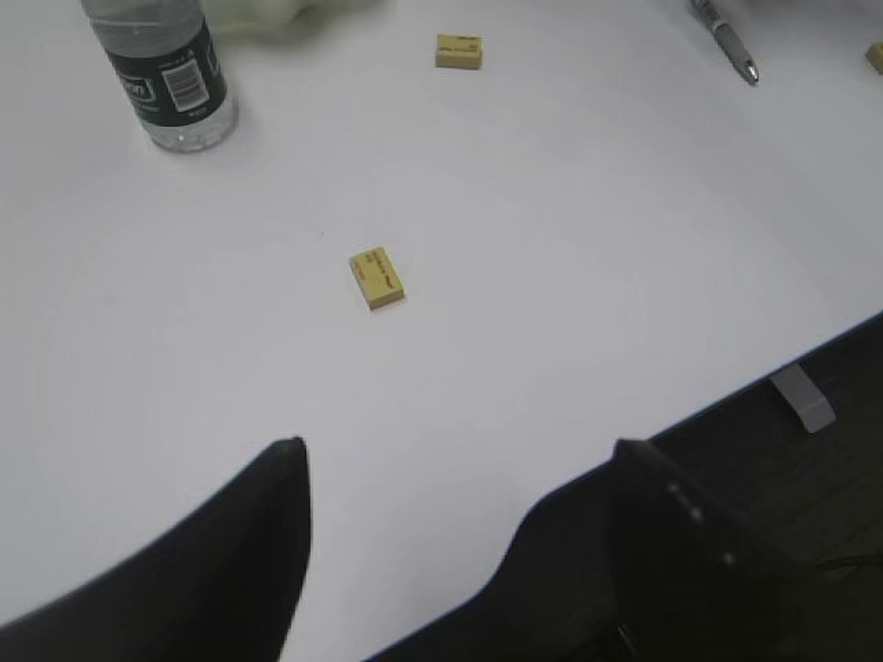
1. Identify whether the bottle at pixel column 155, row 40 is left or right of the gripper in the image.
Left
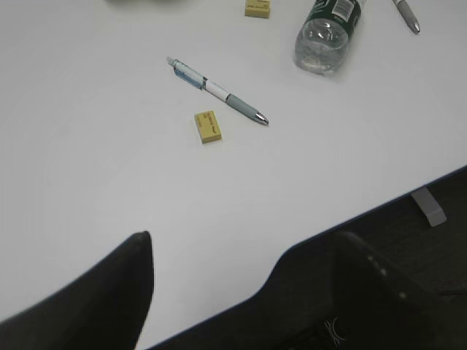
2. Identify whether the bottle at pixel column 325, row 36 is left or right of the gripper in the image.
Right
